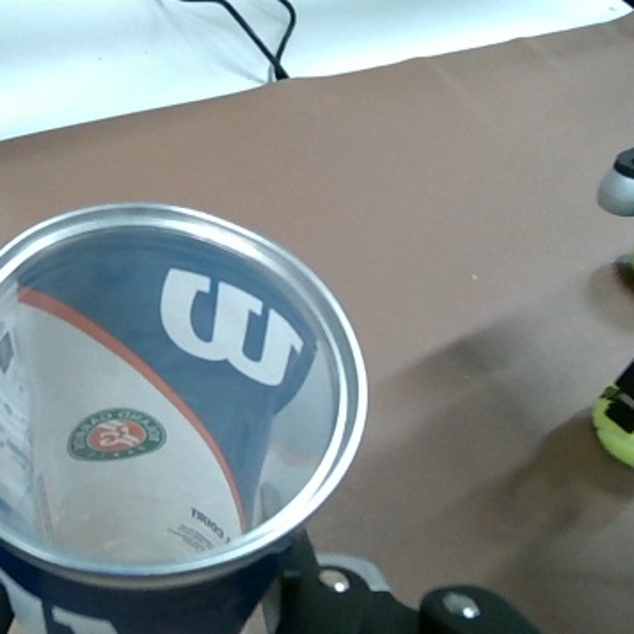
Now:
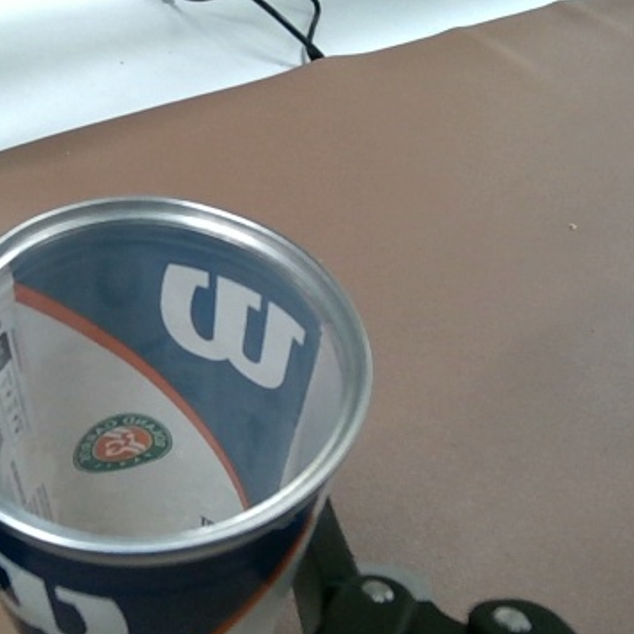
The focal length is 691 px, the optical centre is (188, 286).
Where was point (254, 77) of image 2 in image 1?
[224, 91]
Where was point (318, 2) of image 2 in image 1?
[294, 13]
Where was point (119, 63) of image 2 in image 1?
[98, 59]
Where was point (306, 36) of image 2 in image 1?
[275, 54]
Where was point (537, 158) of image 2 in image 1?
[460, 206]
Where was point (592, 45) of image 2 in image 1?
[537, 91]
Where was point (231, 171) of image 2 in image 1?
[186, 192]
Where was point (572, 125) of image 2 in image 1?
[499, 175]
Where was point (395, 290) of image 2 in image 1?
hidden
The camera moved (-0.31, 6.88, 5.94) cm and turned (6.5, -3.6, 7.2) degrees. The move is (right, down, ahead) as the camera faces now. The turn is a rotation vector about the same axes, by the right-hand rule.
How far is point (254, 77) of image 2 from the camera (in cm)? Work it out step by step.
In image 1: (224, 91)
Lens distortion: small
Corrected for the turn = (224, 91) rotated by (-6.5, 3.6, -7.2) degrees = (247, 167)
Disparity in y = 167 - 77 = 90 px
Pixels from centre = 167 - 286 = -119 px
Depth = (focal length * move down - pixels from centre * move ahead) / disparity = (691 * 6.88 - (-119) * 5.94) / 90 = (4754.08 - (-706.86)) / 90 = 5460.94 / 90 = 60.7 cm
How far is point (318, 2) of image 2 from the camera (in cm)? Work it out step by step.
In image 1: (294, 13)
Lens distortion: small
Corrected for the turn = (294, 13) rotated by (-6.5, 3.6, -7.2) degrees = (304, 84)
Disparity in y = 84 - 2 = 82 px
Pixels from centre = 84 - 286 = -202 px
Depth = (focal length * move down - pixels from centre * move ahead) / disparity = (691 * 6.88 - (-202) * 5.94) / 82 = (4754.08 - (-1199.88)) / 82 = 5953.96 / 82 = 72.6 cm
